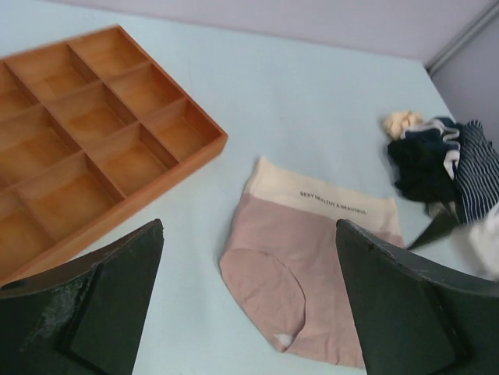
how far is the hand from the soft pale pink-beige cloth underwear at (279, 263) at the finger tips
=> Distance is 308 mm.
